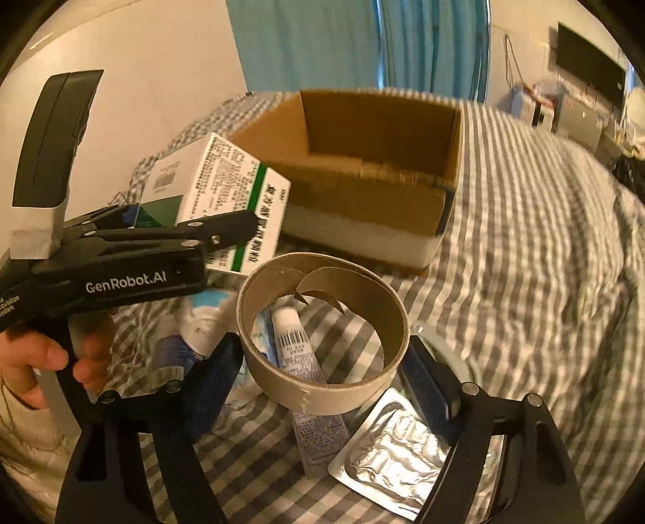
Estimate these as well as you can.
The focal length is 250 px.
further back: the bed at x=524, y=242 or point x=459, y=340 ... The bed at x=524, y=242
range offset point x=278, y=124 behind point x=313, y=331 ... 101 mm
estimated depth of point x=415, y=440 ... 119 mm
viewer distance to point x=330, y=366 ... 153 mm
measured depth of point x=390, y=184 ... 152 mm
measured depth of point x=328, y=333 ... 168 mm
